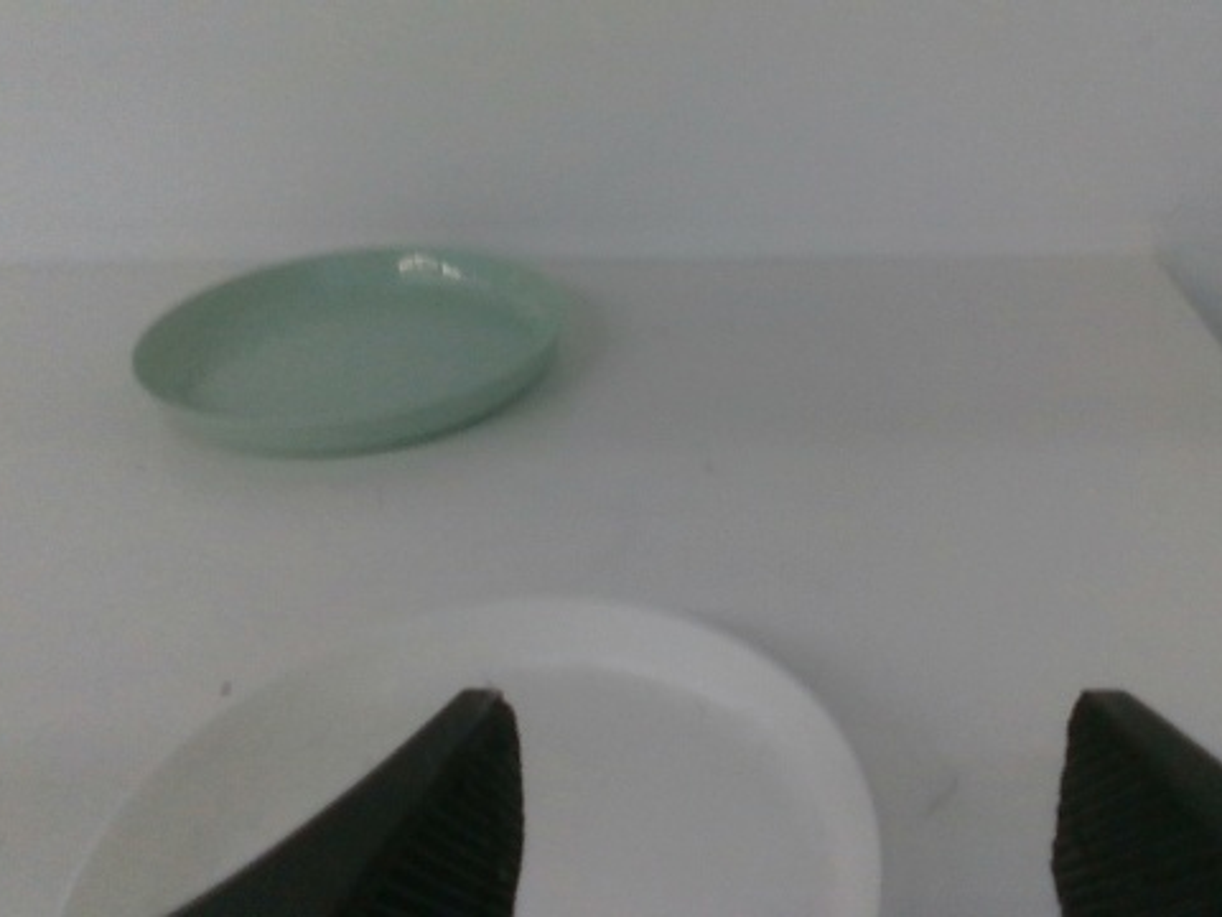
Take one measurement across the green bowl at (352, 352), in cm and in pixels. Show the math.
True span ~ 18.2 cm
Edge pixels: (137, 379), (561, 325)
Span in the image = sqrt((561 - 137)**2 + (379 - 325)**2) = 427 px
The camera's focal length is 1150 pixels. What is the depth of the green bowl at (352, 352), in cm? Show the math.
Distance = focal length * true span / span in the image = 1150 * 18.2 / 427 = 49.0 cm
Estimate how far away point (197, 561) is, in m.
0.402
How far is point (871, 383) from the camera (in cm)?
50.3
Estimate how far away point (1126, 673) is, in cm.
34.0
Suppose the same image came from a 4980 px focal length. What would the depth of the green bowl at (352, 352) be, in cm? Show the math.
Distance = focal length * true span / span in the image = 4980 * 18.2 / 427 = 212.3 cm
